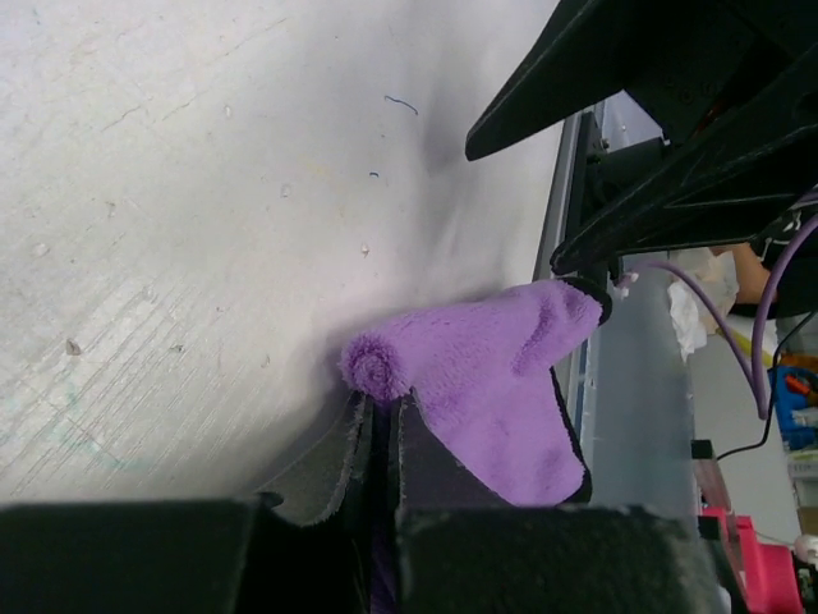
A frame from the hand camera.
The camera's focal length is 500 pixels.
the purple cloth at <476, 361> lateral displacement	2.7 centimetres to the right
